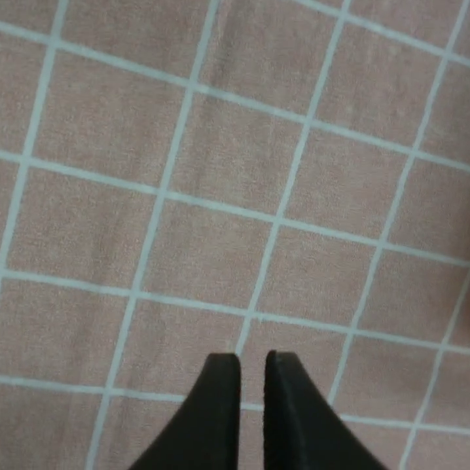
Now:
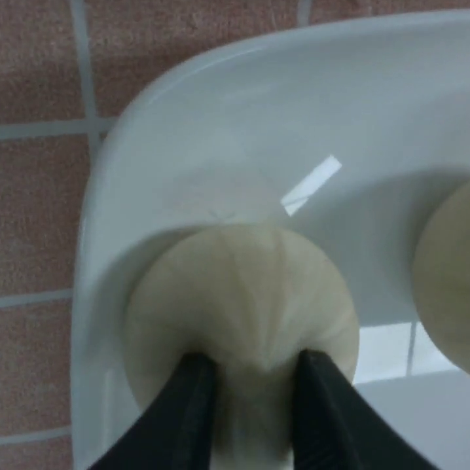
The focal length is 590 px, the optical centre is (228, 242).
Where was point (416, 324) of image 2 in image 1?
out of view
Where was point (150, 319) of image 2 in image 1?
out of view
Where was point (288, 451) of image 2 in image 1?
on the gripper
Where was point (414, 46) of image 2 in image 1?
out of view
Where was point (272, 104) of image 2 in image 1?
out of view
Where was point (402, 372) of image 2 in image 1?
out of view
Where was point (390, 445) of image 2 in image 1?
on the gripper
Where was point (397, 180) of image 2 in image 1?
out of view
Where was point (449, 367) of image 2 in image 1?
out of view
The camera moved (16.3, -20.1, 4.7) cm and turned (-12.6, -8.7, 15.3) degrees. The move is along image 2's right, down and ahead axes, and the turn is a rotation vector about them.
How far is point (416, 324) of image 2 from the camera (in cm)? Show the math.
Match in image 1: out of view, so can't triangulate
Depth ≈ 16.0 cm
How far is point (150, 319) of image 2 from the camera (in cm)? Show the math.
Match in image 1: out of view, so can't triangulate
Depth ≈ 12.4 cm
